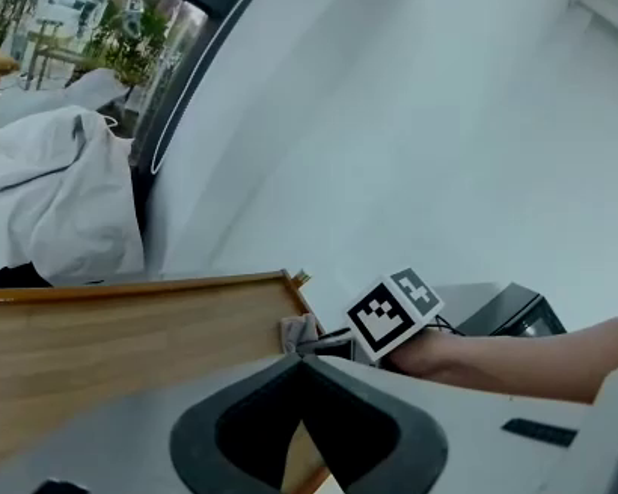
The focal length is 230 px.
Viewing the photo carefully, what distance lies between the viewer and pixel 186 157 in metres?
0.410

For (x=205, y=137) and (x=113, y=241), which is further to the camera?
(x=205, y=137)

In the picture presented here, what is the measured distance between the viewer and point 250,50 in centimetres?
31.0

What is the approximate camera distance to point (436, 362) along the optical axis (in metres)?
0.186

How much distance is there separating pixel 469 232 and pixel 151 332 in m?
1.195

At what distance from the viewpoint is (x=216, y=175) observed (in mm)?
359

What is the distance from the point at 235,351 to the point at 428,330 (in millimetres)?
223

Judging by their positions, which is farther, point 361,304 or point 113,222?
point 113,222

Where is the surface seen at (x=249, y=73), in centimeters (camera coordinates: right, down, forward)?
(-9.3, -28.4, 30.9)

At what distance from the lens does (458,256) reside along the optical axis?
38.86 inches

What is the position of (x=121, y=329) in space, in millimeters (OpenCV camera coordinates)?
(-191, 85, 183)

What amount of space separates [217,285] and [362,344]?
207mm

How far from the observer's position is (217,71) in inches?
14.24

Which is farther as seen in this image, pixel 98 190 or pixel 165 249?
pixel 165 249

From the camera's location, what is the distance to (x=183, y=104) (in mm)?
416

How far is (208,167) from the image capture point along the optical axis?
35.7cm

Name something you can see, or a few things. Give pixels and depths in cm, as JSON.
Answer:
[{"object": "cloth", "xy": [296, 332], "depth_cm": 32.5}]

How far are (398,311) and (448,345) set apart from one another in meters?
0.060
